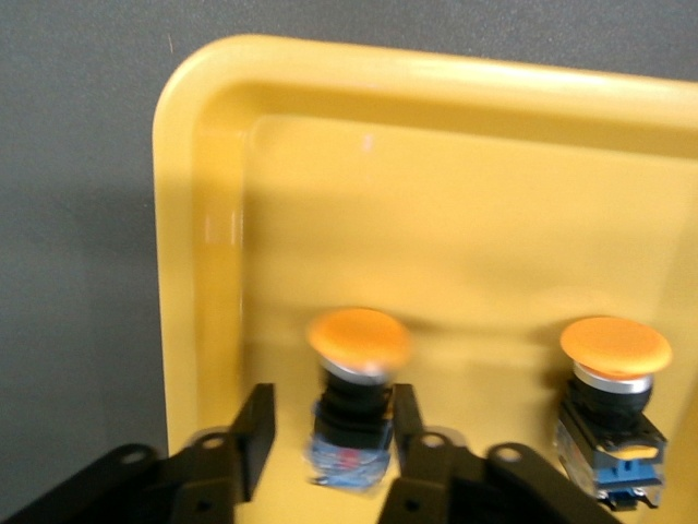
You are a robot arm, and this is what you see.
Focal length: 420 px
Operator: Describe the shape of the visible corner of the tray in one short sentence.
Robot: The tray's visible corner is rounded.
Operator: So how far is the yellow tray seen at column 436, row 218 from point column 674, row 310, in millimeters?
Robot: 118 mm
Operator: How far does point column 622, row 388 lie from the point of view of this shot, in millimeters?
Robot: 167 mm
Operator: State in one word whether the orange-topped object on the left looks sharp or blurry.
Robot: Blurry
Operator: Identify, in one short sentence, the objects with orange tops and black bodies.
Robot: They look like push-button switches with mushroom-shaped heads.
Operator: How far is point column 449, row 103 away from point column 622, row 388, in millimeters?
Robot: 131 mm
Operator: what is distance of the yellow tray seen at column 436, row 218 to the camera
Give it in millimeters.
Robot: 183 mm
